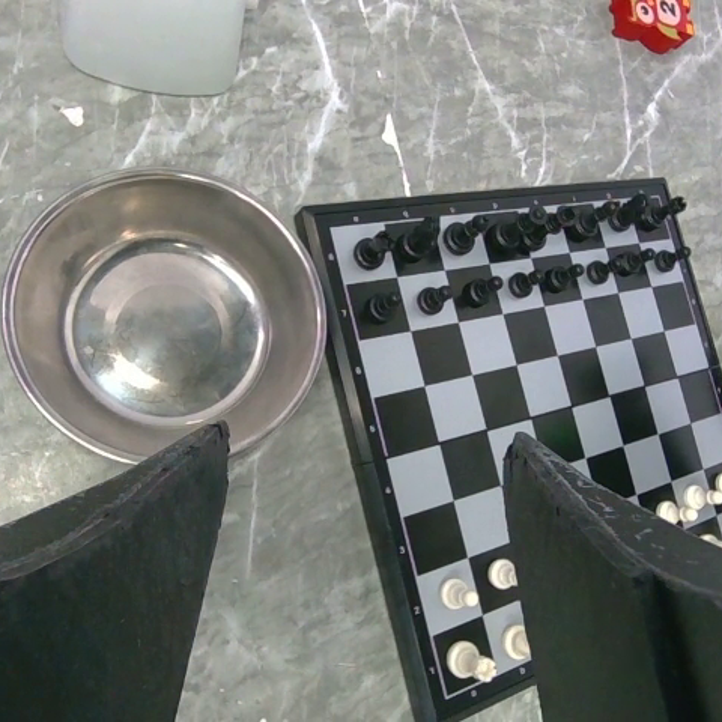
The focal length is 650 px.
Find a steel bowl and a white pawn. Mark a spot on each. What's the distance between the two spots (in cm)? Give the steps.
Steel bowl: at (164, 315), depth: about 32.4 cm
White pawn: at (465, 662), depth: about 33.4 cm
Difference in the image plane: about 23.4 cm
Depth difference = 33.4 - 32.4 = 1.0 cm
Straight-line distance = sqrt(difference in the image plane^2 + depth difference^2) = sqrt(23.4^2 + 1.0^2) = 23.4 cm
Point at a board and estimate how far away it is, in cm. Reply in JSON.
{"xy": [581, 367], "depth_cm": 40.6}
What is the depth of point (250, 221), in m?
0.32
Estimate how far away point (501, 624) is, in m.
0.35
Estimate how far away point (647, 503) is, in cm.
40.8
